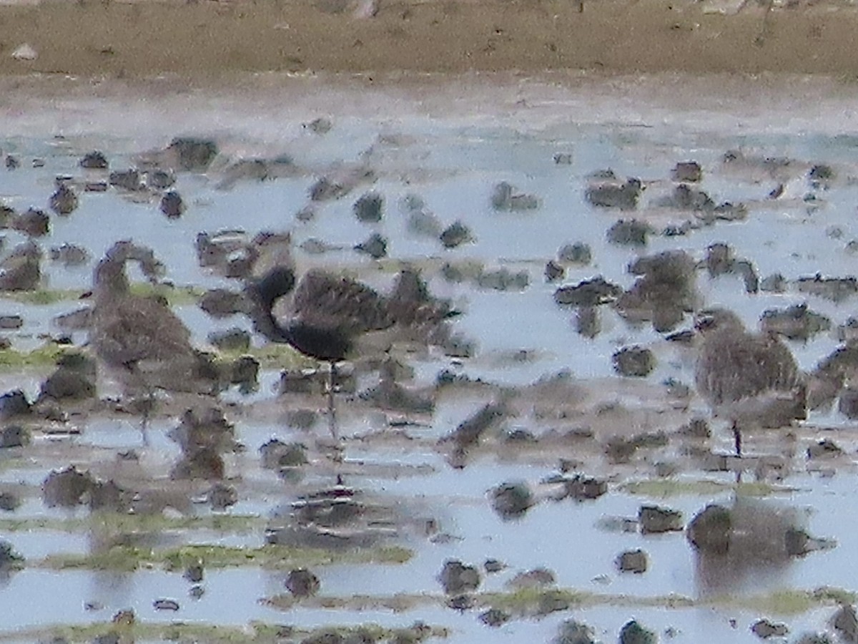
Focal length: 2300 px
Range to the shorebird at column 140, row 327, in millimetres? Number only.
2712
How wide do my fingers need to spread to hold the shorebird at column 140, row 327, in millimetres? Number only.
104
